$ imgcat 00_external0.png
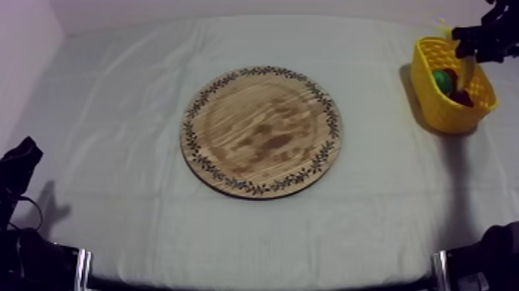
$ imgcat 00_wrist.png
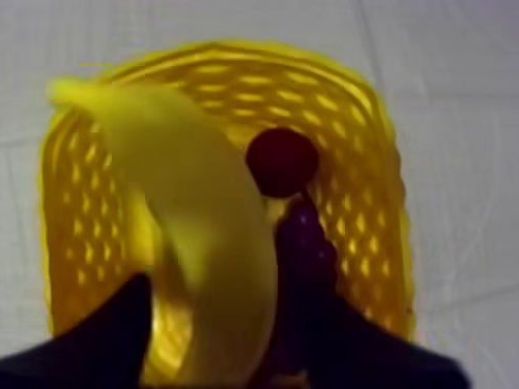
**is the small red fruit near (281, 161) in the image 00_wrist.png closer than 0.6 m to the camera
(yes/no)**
yes

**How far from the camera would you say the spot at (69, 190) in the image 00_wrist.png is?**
~0.180 m

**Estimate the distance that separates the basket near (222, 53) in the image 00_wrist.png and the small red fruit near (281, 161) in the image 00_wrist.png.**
~0.082 m

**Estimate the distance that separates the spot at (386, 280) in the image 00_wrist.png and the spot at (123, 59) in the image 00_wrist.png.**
~0.247 m

